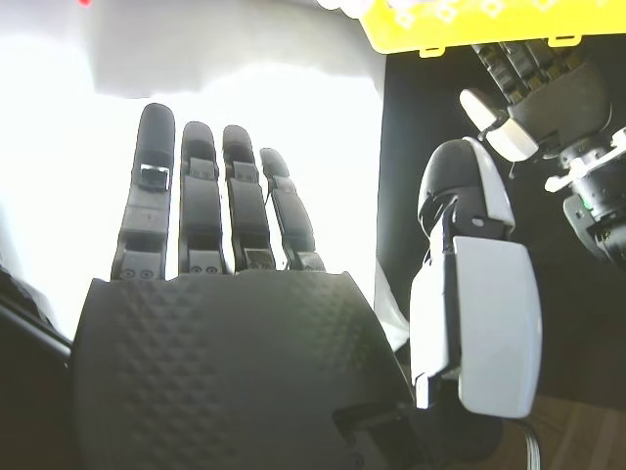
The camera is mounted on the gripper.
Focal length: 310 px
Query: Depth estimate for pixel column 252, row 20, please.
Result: about 39.0 centimetres
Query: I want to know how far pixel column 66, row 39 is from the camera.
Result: about 28.6 centimetres
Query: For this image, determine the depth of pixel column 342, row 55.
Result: about 47.8 centimetres
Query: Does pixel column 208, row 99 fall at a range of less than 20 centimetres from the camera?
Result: no
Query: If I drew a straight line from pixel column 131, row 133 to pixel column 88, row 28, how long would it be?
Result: about 10.6 centimetres
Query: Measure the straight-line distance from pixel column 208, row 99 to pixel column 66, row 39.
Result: about 15.0 centimetres
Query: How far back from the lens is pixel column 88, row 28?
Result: about 29.4 centimetres
